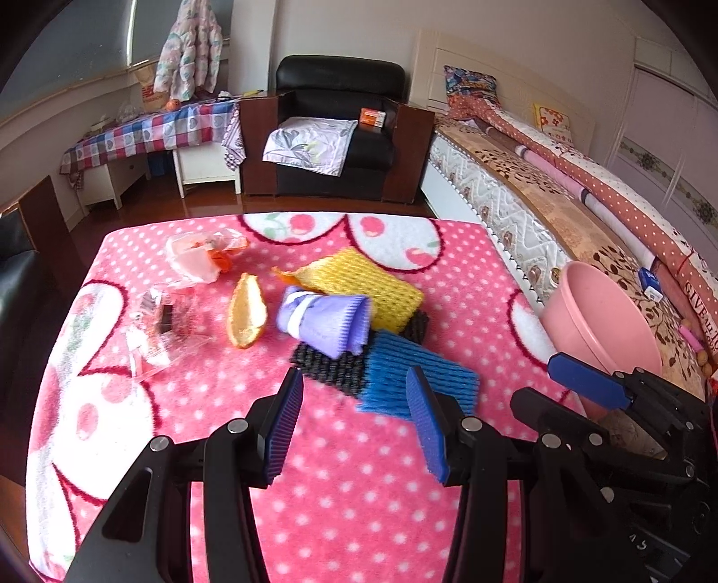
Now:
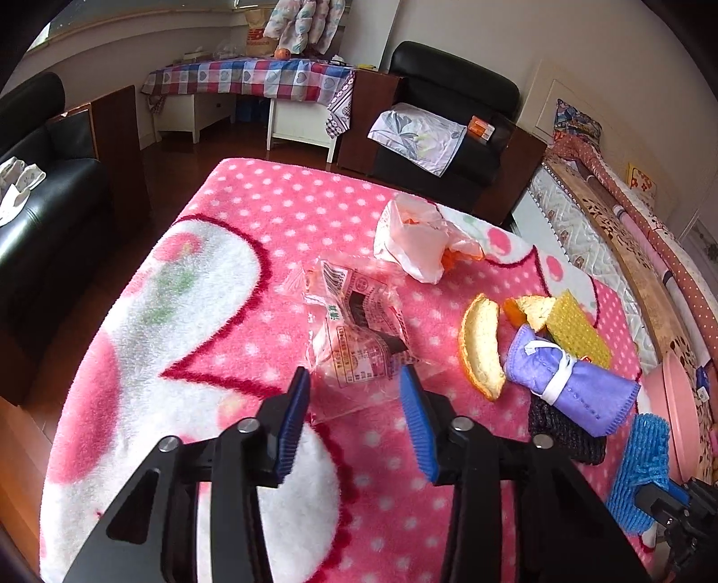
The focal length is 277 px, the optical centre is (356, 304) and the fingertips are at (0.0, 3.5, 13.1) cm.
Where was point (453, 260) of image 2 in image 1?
[228, 258]
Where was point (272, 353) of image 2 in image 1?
[125, 348]
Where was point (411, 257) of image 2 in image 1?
[191, 271]
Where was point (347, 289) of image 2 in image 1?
[160, 304]
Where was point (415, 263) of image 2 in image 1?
[197, 274]
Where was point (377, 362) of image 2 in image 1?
[167, 342]
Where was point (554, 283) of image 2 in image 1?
[370, 239]
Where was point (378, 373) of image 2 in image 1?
[171, 345]
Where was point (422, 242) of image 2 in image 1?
[191, 257]
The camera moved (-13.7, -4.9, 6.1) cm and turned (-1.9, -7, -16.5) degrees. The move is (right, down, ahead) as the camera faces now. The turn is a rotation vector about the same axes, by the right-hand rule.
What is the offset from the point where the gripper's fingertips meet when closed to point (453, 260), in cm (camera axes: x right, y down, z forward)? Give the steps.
In image 1: (228, 258)
Lens distortion: too large to triangulate
Depth ≈ 17.6 cm
Right of the camera ≈ 6.5 cm
Down from the camera ≈ -2.9 cm
From the fingertips = (right, down, depth) − fingertips = (6.5, -2.9, 17.6) − (0.0, 3.5, 13.1) = (6.5, -6.4, 4.5) cm
Would the fingertips close on that exact spot? no
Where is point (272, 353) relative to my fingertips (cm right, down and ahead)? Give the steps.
In image 1: (125, 348)
Lens distortion: too large to triangulate
Depth ≈ 13.8 cm
Right of the camera ≈ -4.4 cm
Down from the camera ≈ 2.6 cm
From the fingertips = (right, down, depth) − fingertips = (-4.4, 2.6, 13.8) − (0.0, 3.5, 13.1) = (-4.4, -0.9, 0.7) cm
Would the fingertips close on that exact spot? maybe
